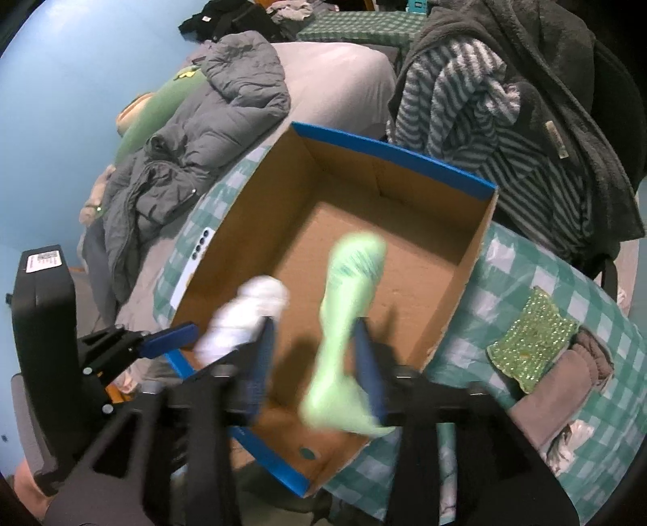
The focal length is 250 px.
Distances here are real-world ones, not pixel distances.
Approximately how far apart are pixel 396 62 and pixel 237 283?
4.614 ft

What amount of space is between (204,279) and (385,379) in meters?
0.231

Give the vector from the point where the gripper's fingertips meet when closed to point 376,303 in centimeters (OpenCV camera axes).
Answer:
(7.1, 1.1, 14.5)

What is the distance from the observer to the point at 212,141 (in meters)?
0.722

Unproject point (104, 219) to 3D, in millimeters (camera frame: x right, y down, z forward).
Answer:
(-1205, -243, 1047)

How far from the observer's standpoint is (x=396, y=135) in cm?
38.6

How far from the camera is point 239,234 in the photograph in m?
0.275

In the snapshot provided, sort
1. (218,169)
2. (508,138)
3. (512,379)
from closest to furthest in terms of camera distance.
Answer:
1. (512,379)
2. (508,138)
3. (218,169)

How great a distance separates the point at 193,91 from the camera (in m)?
0.887

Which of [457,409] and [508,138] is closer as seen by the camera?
[457,409]

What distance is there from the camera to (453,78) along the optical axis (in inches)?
8.98

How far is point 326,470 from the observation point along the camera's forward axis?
0.170 metres

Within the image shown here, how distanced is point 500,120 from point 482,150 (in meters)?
0.074

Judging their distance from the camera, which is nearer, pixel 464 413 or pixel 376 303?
pixel 464 413

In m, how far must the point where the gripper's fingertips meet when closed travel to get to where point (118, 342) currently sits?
0.157

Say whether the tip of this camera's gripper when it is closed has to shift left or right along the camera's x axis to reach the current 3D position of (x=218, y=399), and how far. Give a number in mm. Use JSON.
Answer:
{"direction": "left", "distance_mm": 33}

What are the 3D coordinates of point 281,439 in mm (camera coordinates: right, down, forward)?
(-34, 186, 211)

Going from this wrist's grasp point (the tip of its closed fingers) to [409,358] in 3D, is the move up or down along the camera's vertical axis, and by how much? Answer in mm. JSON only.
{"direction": "down", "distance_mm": 67}

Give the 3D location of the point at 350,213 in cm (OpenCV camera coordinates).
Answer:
(4.8, -6.2, 31.6)

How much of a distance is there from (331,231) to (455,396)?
0.267 m

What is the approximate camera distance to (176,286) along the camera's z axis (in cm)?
40.0

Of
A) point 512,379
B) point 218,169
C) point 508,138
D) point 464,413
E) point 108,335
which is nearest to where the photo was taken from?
point 464,413

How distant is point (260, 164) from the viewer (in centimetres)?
25.1

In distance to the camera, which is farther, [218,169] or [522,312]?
[218,169]

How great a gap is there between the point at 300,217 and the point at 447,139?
30.3 centimetres

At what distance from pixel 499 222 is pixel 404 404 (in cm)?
49.6

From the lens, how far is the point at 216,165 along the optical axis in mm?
766
